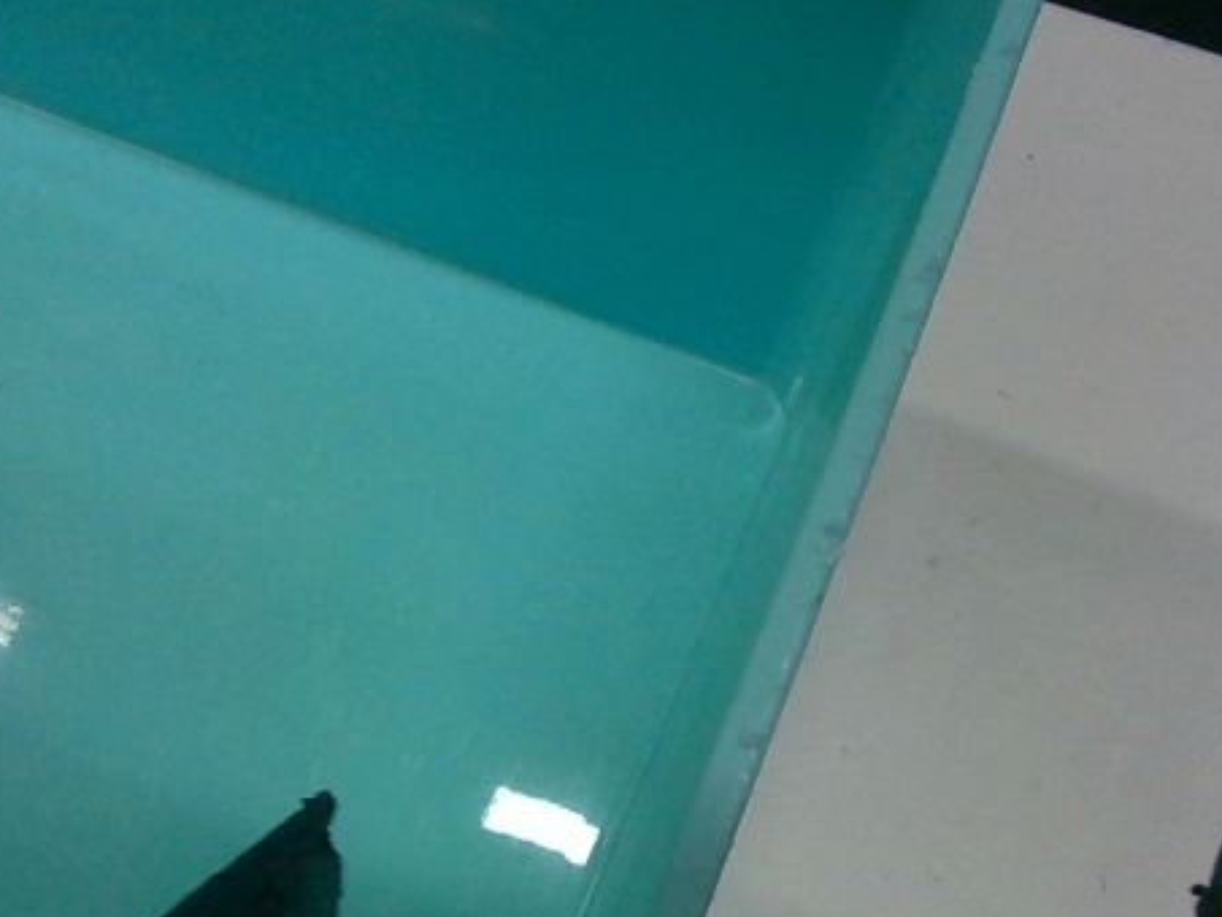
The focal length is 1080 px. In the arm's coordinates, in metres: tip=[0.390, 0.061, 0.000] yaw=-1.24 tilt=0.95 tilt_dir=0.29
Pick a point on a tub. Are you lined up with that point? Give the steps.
Tub: at (466, 152)
Spot straight below the gripper: (766, 845)
Offset right in the picture ~ -0.045 m
Offset up in the picture ~ 0.128 m
Picture right, in the arm's axes = (cos(yaw), sin(yaw)) = (cos(-1.24), sin(-1.24)) = (0.325, -0.946)
Picture up, in the arm's axes = (-sin(yaw), cos(yaw)) = (0.946, 0.325)
Move = offset right * picture right + offset up * picture up = -0.045 * (0.325, -0.946) + 0.128 * (0.946, 0.325) = (0.106, 0.084) m
Goal = tip + move = (0.390, 0.061) + (0.106, 0.084) = (0.496, 0.145) m
Length of the move = sqrt(0.106**2 + 0.084**2) = 0.135 m
Lined up (within 0.02 m)? 0.135 >= 0.02, so no
